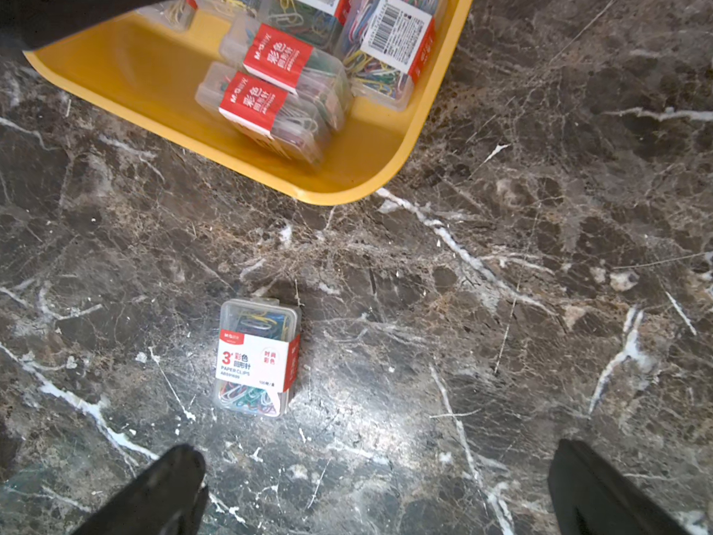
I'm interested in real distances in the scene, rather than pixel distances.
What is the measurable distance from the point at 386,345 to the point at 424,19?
0.191 metres

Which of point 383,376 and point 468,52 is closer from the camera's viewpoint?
point 468,52

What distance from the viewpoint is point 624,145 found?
8.50 inches

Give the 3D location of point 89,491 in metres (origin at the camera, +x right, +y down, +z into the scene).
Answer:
(-0.217, 0.171, 0.321)

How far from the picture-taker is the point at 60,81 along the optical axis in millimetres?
211

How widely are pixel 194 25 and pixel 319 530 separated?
351 mm

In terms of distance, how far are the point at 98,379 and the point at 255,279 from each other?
0.506ft

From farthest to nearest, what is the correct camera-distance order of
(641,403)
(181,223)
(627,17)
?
(181,223), (641,403), (627,17)

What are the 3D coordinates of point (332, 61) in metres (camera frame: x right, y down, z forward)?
(-0.013, -0.104, 0.197)

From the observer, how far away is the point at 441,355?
25.2 centimetres

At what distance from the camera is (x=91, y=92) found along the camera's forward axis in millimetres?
208

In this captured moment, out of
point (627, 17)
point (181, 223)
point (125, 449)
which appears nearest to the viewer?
point (627, 17)

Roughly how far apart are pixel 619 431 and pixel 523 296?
0.103 m

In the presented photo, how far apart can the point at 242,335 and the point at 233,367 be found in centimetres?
2.1

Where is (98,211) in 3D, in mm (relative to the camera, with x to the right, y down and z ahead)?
(-196, -40, 291)

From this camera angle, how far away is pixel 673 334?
0.222 metres

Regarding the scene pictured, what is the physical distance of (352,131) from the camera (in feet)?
0.797

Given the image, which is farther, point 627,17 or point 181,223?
point 181,223

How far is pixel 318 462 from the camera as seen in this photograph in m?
0.278

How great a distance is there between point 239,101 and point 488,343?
20.7 centimetres

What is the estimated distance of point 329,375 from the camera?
26.9 cm

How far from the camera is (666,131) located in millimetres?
210

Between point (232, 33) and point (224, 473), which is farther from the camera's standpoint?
point (224, 473)
